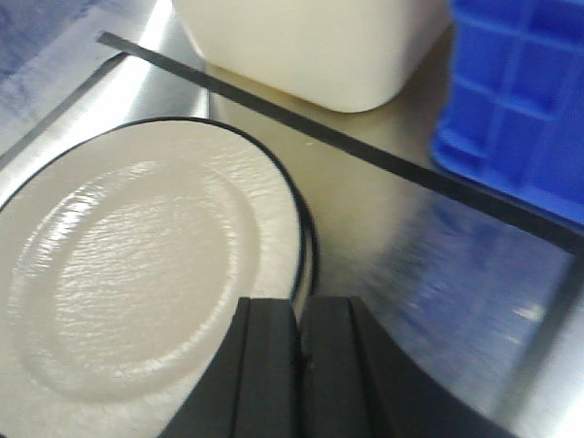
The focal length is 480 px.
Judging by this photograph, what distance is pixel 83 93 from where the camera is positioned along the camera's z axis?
50.5cm

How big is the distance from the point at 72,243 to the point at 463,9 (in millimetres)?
286

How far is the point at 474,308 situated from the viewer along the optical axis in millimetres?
307

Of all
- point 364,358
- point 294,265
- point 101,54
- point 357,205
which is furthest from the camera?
point 101,54

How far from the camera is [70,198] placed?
0.346m

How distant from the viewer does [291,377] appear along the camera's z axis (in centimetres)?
8.6

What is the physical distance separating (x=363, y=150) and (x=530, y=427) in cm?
22.0

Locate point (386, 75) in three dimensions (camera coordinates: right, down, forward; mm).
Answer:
(72, -110, 366)

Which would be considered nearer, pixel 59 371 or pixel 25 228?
pixel 59 371

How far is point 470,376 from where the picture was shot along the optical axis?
0.936ft

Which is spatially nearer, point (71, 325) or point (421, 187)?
point (71, 325)

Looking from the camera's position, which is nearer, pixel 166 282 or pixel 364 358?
pixel 364 358

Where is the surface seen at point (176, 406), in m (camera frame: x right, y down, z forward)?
(-0.059, 0.096, 0.249)

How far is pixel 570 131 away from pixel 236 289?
0.715 feet

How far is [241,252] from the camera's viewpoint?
1.009 ft

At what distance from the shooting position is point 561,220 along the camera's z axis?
0.324 meters

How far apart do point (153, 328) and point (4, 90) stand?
39.3cm

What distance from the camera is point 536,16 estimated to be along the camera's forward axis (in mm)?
227

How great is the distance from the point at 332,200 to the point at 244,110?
0.136 meters

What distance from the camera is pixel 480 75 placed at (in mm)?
285

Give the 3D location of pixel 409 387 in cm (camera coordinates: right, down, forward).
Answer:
(2.0, 2.8, 8.1)

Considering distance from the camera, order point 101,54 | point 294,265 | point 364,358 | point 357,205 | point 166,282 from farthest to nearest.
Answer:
point 101,54 > point 357,205 > point 166,282 > point 294,265 > point 364,358

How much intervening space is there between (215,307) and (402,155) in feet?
0.625
